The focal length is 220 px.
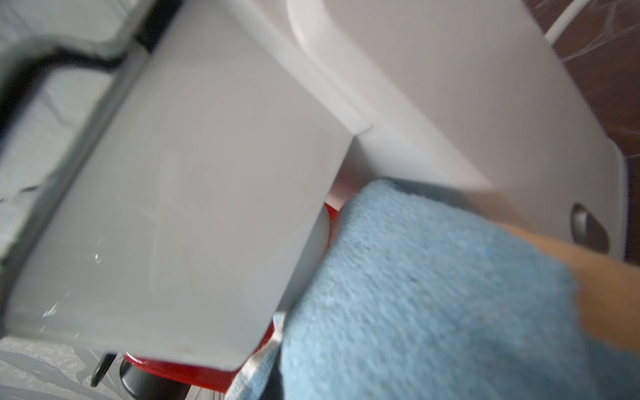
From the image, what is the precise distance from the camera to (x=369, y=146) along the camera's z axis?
0.225 feet

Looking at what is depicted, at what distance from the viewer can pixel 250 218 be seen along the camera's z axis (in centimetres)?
6.1

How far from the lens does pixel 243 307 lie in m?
0.07

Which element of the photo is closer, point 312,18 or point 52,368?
point 312,18

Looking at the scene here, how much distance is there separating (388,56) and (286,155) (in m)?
0.03

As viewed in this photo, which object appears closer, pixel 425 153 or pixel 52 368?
pixel 425 153

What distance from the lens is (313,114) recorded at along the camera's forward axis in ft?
0.20

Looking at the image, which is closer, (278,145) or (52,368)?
(278,145)

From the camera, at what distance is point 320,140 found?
6.3 centimetres

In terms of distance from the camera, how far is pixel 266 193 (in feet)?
0.20

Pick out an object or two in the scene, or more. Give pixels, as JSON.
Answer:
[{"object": "blue cloth", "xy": [433, 294]}]

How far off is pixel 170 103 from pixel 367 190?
5.7 cm

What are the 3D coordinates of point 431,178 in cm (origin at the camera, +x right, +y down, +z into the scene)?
(3.6, -0.7, 6.8)

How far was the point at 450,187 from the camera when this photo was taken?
0.223 ft

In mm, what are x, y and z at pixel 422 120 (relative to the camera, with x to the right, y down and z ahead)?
(27, -18, 55)

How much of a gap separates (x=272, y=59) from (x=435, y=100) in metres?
0.04

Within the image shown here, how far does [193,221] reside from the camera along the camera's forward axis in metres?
0.06
